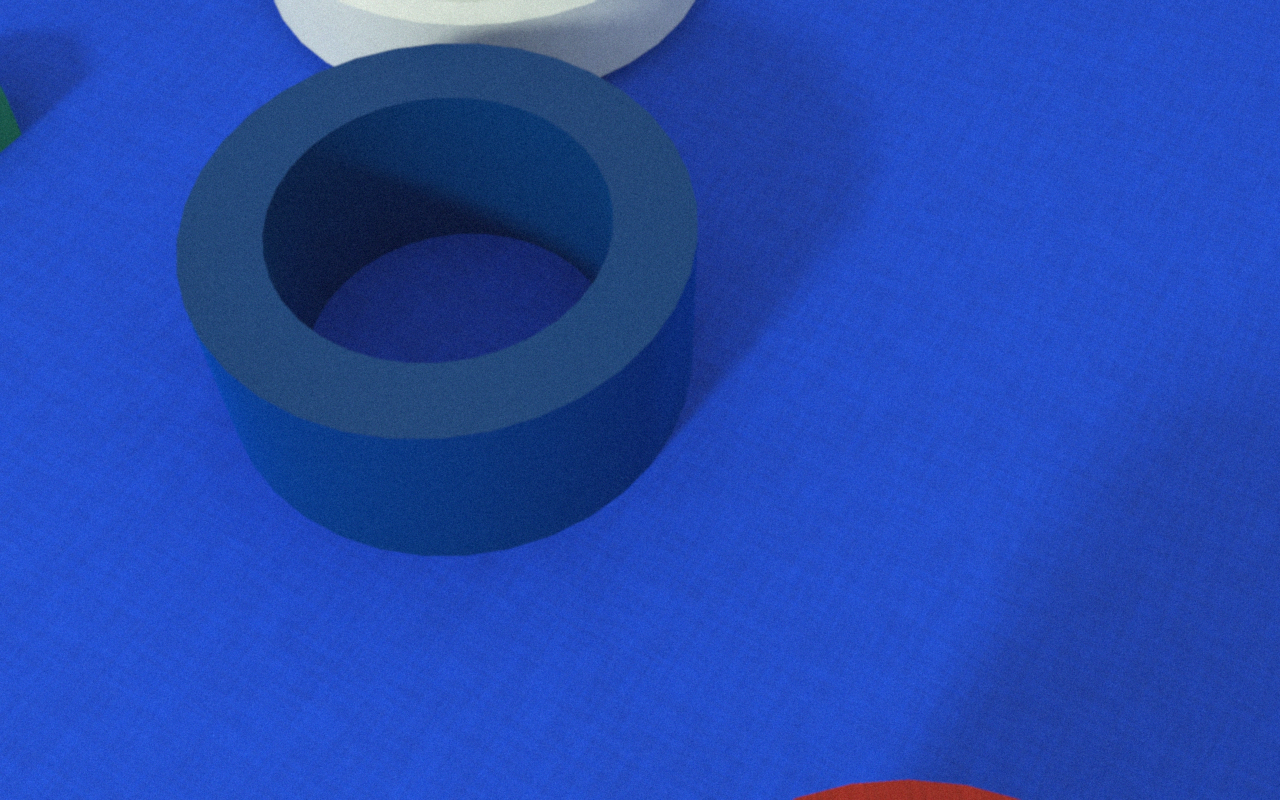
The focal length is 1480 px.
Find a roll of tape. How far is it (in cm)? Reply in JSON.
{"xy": [401, 185], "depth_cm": 36.2}
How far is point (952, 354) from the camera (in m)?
0.36
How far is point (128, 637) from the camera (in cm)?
31.7
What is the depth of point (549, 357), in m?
0.30
